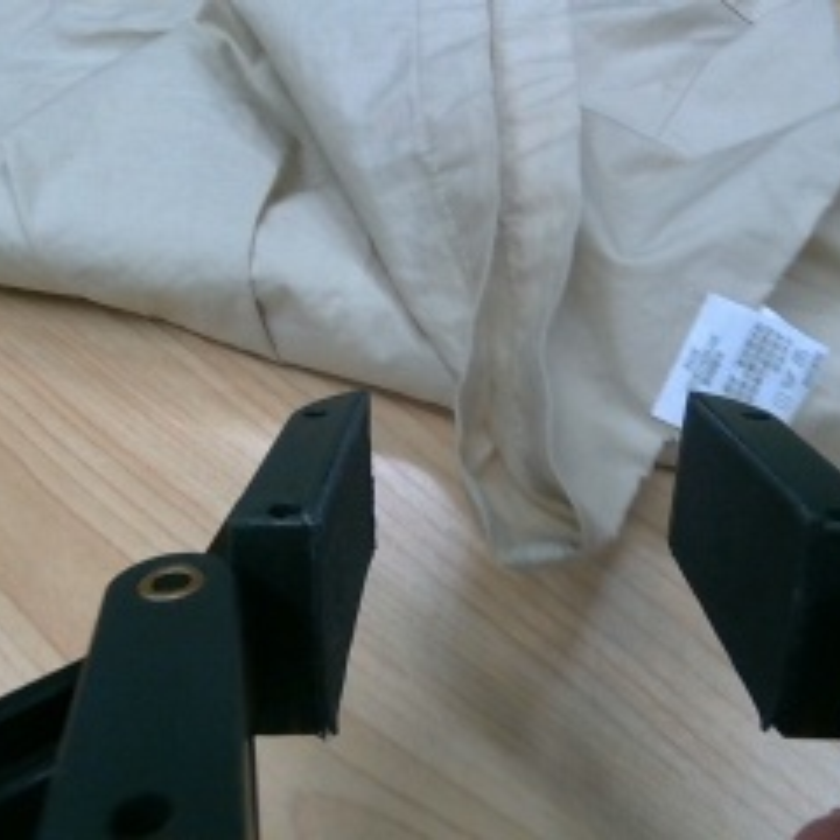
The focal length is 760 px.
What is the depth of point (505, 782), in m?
0.130
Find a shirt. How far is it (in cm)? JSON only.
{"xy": [533, 509], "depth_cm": 13.4}
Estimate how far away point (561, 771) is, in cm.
13.1
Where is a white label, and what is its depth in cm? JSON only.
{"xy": [740, 358], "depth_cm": 14.1}
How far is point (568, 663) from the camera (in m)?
0.141
